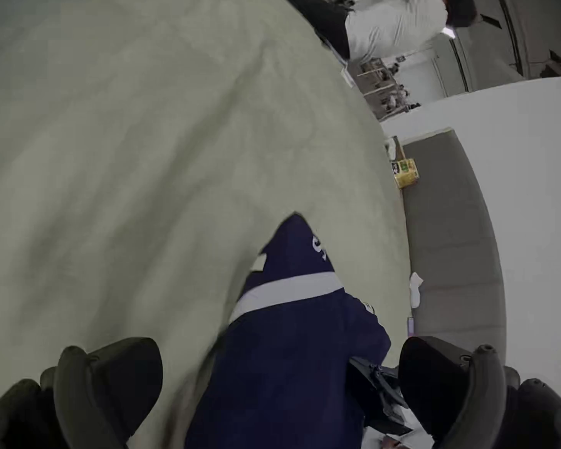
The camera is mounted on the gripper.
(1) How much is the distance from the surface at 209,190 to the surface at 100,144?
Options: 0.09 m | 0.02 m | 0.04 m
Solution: 0.09 m
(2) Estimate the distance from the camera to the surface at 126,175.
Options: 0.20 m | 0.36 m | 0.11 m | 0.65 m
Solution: 0.11 m
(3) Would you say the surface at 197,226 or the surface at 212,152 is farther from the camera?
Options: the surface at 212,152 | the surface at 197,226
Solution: the surface at 212,152
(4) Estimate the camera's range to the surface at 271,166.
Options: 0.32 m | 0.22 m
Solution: 0.22 m
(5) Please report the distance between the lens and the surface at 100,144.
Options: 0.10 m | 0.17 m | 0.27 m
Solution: 0.10 m
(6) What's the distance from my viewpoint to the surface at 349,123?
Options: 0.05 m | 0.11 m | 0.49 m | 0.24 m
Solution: 0.49 m
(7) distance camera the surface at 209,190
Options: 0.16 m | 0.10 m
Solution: 0.16 m
